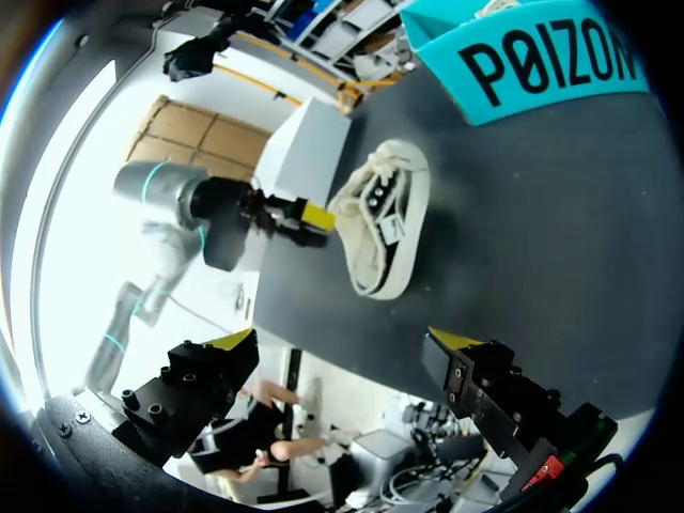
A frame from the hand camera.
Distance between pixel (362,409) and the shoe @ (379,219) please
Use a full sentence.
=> The distance of pixel (362,409) from the shoe @ (379,219) is about 127.8 centimeters.
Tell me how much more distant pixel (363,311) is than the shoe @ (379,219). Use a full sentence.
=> The distance from the camera to pixel (363,311) exceeds that to the shoe @ (379,219) by 8.1 centimeters.
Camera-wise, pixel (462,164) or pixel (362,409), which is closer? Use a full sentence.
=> Checking pixel (462,164) against pixel (362,409), the one with less depth is pixel (462,164).
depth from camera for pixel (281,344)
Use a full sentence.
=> From the lens, pixel (281,344) is about 133.8 centimeters away.
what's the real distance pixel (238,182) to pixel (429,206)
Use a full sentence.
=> The straight-line distance between pixel (238,182) and pixel (429,206) is 26.4 centimeters.
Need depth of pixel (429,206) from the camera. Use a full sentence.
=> The z-distance from the camera to pixel (429,206) is 31.0 centimeters.
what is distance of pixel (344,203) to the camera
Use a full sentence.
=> The range from the camera to pixel (344,203) is 31.5 centimeters.
